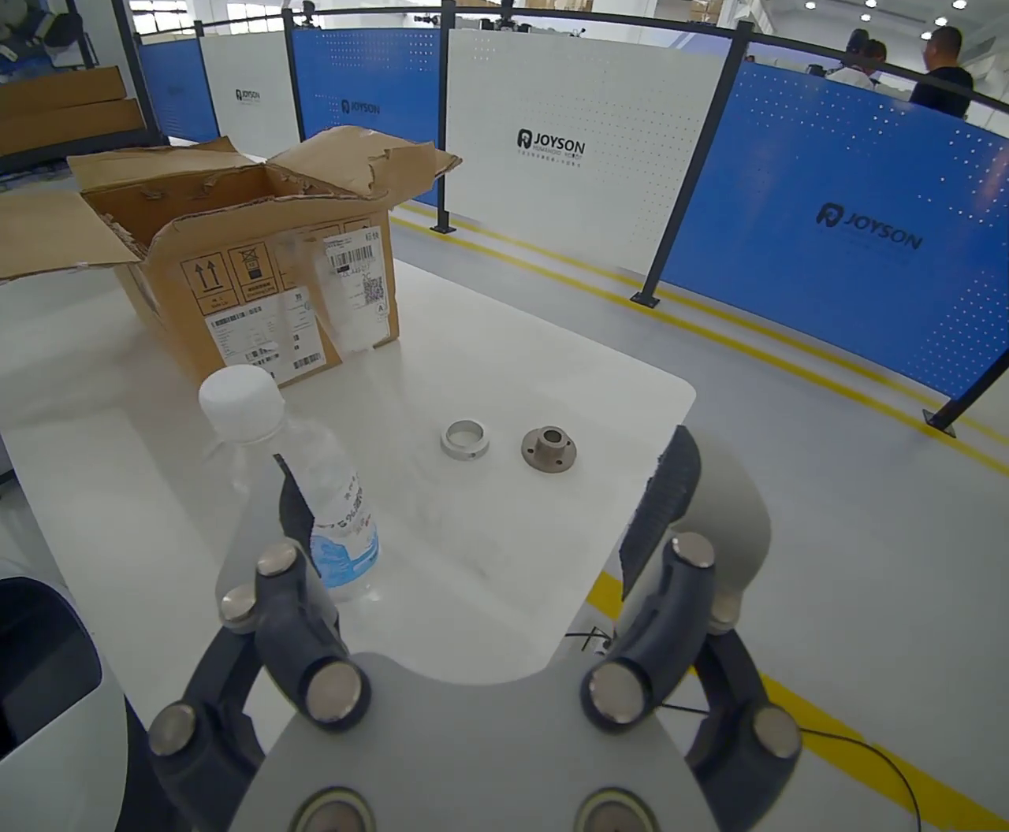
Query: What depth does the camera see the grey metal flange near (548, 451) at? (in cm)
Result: 36.2 cm
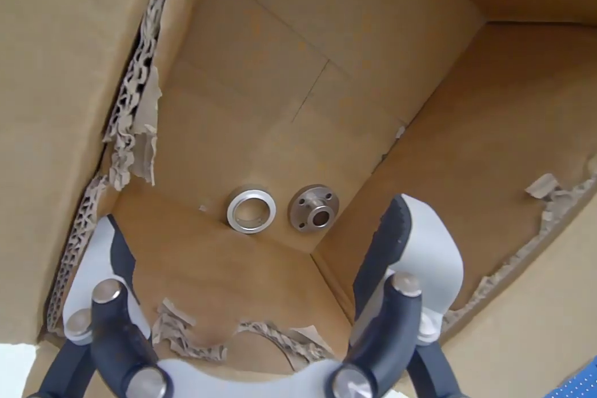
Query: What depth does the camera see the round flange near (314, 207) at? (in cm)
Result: 28.2 cm
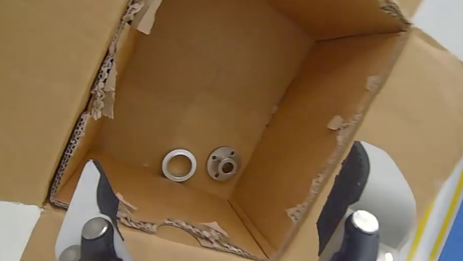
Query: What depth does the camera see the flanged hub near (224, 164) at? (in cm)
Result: 38.2 cm
